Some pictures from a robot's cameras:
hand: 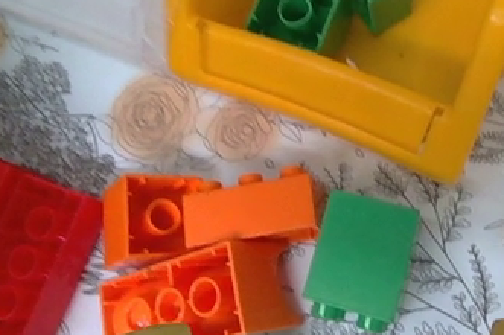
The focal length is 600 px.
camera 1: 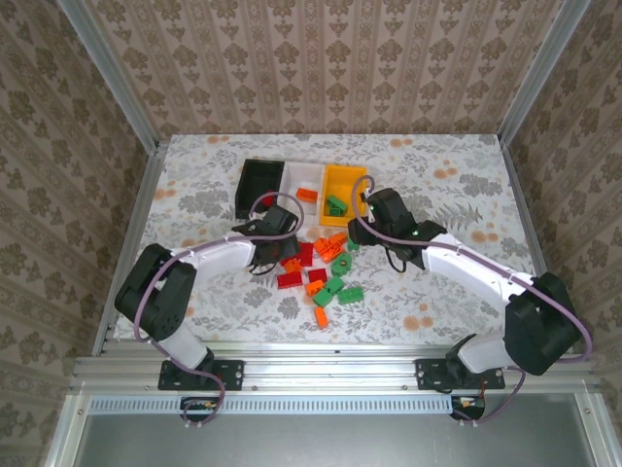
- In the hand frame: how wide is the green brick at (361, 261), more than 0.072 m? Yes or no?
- no
